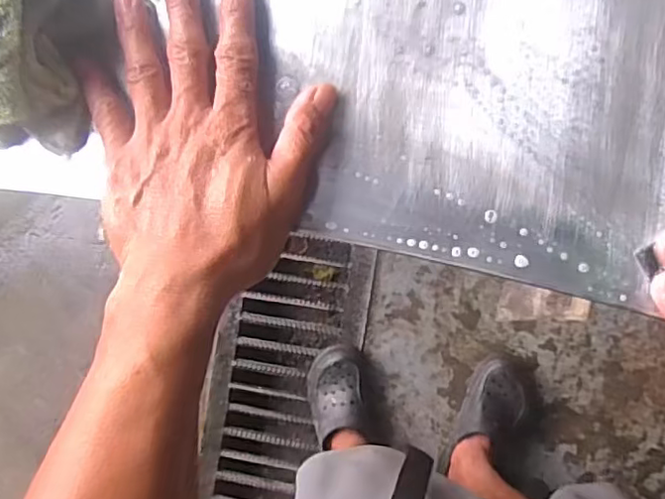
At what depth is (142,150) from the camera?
327mm

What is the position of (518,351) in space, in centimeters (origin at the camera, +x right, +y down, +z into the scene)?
(35.9, 19.7, 121.1)

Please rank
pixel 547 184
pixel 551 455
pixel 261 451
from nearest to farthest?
pixel 547 184
pixel 551 455
pixel 261 451

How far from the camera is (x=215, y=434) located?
1295 millimetres

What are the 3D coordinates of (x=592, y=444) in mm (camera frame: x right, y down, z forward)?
(497, 373, 1207)

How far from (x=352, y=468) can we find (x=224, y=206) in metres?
0.551

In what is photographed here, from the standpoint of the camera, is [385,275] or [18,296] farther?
[18,296]

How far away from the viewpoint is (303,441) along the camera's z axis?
1.390 meters

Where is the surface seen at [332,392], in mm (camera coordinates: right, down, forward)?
(0, 275, 1207)

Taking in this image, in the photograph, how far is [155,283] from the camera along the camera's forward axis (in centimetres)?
30.4

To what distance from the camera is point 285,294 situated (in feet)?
4.401

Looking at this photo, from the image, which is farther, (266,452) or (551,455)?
(266,452)

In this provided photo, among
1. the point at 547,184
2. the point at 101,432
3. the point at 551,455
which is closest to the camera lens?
the point at 101,432

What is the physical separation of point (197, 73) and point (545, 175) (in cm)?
18.9

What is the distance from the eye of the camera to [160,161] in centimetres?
31.8

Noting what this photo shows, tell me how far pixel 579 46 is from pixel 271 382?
1.138 meters

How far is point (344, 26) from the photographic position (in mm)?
332

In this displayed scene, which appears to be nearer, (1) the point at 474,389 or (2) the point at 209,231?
(2) the point at 209,231

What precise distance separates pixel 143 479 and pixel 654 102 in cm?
30.2

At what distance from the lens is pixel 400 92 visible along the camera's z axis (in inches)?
12.87

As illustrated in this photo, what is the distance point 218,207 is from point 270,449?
1.153m

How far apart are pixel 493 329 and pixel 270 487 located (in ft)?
1.936

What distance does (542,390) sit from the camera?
3.985 feet
